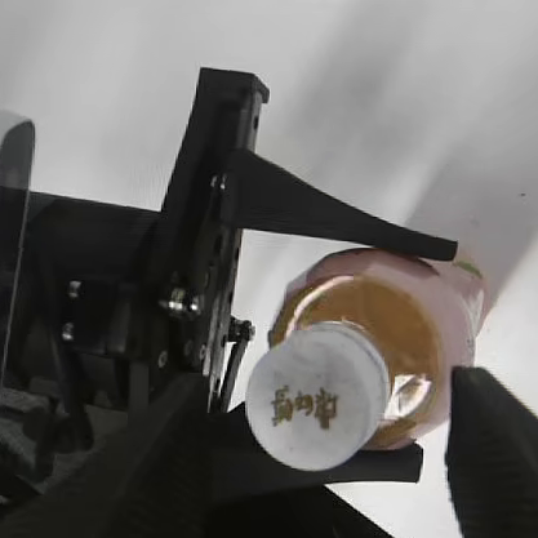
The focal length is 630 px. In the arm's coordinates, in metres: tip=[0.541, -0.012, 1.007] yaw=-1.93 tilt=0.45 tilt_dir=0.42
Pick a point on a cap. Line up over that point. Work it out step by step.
Cap: pixel (316, 409)
Spot straight below the gripper: (349, 398)
Offset right in the picture ≈ -0.007 m
Offset up in the picture ≈ -0.002 m
Picture right, in the arm's axes = (cos(yaw), sin(yaw)) = (cos(-1.93), sin(-1.93)) = (-0.352, -0.936)
Picture up, in the arm's axes = (-sin(yaw), cos(yaw)) = (0.936, -0.352)
Move = offset right × picture right + offset up × picture up = -0.007 × (-0.352, -0.936) + (-0.002) × (0.936, -0.352) = (0.001, 0.007) m
New position = tip + move = (0.541, -0.012) + (0.001, 0.007) = (0.542, -0.005) m
Length of the move = √(0.001² + 0.007²) = 0.007 m
Lined up before the move (within 0.02 m)? 0.007 < 0.02, so yes
